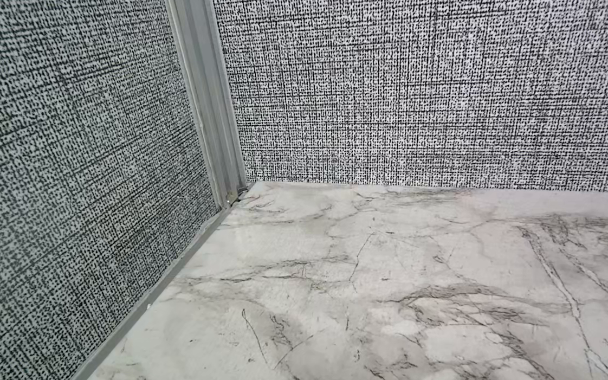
The camera sees the spot at pixel [417, 359] at a depth of 9.4 inches.
Taking depth into account, the spot at pixel [425, 367] and the spot at pixel [25, 347] are 12.3 inches apart.
Looking through the camera, the spot at pixel [25, 347] is about 11.4 inches away.
The direct distance between the spot at pixel [460, 4] and the spot at pixel [218, 110] works out to 12.4 inches.
The photo places the spot at pixel [460, 4] at a depth of 16.5 inches.
Of the spot at pixel [472, 318] and the spot at pixel [218, 110], the lower depth value goes to the spot at pixel [472, 318].
Looking through the camera, the spot at pixel [287, 84] is about 20.0 inches away.
Judging by eye, the spot at pixel [425, 367] is 9.2 inches from the camera.
